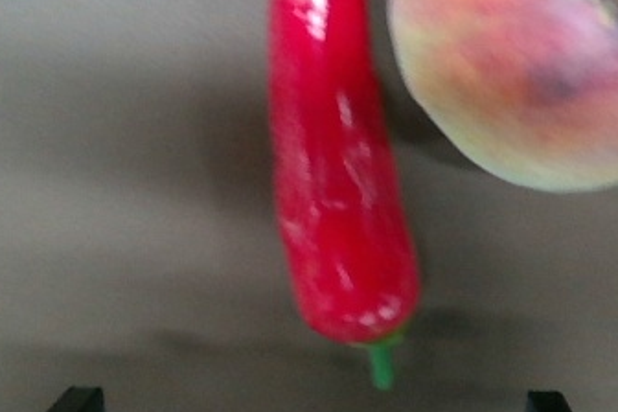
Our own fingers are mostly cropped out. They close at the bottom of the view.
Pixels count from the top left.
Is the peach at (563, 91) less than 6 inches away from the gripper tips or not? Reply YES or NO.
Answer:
YES
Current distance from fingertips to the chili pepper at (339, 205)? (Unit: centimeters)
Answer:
4.7
